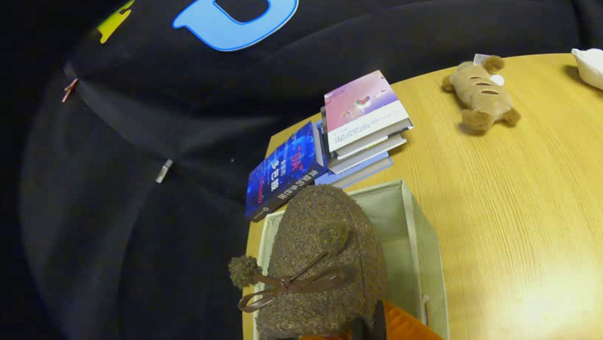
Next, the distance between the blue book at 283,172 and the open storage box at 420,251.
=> Best guess: 44.2 centimetres.
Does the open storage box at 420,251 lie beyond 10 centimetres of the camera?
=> yes
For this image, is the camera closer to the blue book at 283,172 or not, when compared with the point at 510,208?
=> no
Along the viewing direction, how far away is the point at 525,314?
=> That's 13.9 centimetres.
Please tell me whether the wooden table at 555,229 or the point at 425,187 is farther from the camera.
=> The point at 425,187 is the more distant one.
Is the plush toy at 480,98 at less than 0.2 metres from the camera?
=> no
